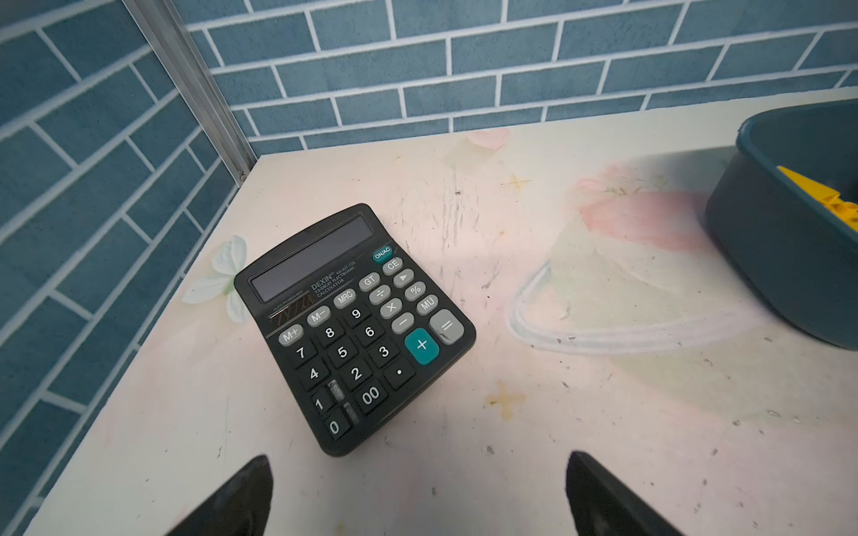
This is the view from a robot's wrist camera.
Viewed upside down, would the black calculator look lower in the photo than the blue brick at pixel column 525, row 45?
No.
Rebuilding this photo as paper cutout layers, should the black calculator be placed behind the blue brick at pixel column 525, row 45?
No.
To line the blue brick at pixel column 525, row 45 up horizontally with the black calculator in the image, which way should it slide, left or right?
Left.
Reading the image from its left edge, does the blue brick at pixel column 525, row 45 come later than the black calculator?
Yes.
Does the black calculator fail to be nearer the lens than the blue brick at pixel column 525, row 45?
No.
